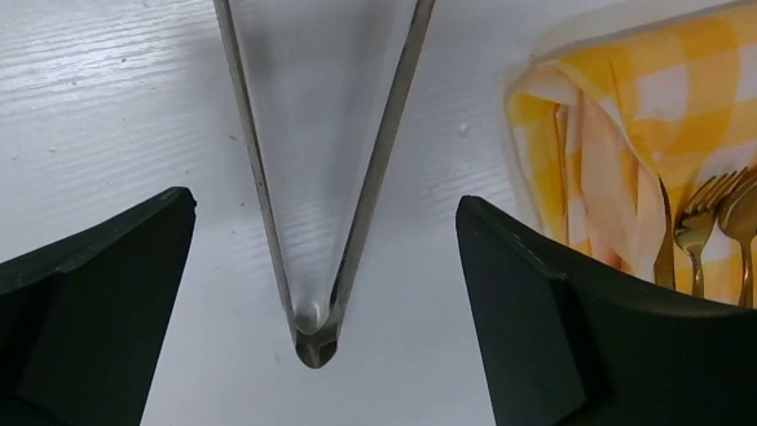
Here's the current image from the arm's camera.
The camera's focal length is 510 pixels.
Operator: What forward advance puts the fingertips level with the yellow-and-white checked cloth at pixel x=646, y=108? A rough figure will do.
Robot: Roughly 7 centimeters.
Operator: Relative to the hand, does the yellow-and-white checked cloth at pixel x=646, y=108 fall on the left or right?
Robot: Right.
